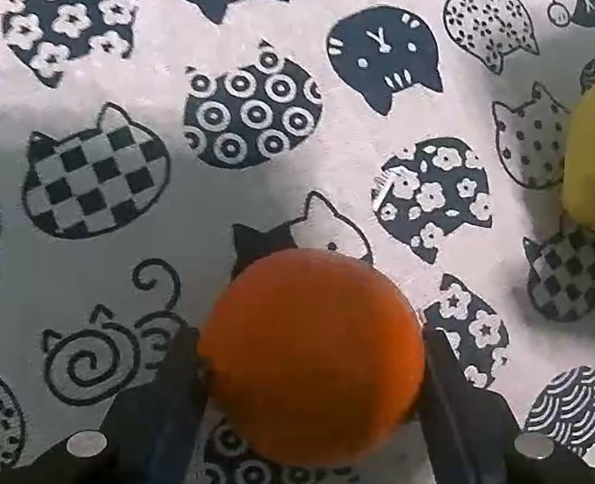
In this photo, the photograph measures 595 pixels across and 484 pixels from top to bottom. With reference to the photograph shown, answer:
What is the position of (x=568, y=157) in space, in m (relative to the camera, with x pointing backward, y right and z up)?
(-0.149, 0.083, 0.025)

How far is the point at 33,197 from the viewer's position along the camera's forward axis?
12.9 centimetres

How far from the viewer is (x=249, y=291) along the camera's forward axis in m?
0.103

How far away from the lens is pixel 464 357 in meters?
0.149

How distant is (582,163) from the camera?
14.2cm

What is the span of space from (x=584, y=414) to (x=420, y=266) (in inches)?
3.00

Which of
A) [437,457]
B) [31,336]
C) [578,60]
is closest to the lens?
[437,457]

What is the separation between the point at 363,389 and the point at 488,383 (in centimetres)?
7.2

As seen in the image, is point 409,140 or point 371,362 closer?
point 371,362

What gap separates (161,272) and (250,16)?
0.262ft

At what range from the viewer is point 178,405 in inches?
3.54

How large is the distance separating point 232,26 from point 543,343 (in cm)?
13.6

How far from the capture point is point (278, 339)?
3.72 inches

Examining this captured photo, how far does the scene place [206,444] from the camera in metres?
0.128

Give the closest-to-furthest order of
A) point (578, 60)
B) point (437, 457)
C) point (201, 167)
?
point (437, 457), point (201, 167), point (578, 60)

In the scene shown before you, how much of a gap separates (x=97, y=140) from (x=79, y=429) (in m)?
0.075

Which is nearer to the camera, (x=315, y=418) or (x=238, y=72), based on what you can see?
(x=315, y=418)

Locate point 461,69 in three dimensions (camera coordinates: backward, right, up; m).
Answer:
(-0.170, 0.056, 0.058)

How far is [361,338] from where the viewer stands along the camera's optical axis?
0.314ft

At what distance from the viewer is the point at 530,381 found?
0.494ft

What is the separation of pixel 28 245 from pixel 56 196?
1.5cm

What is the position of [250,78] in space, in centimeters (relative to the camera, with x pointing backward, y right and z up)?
(-15.1, -1.4, 4.7)

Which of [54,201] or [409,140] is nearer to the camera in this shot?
[54,201]
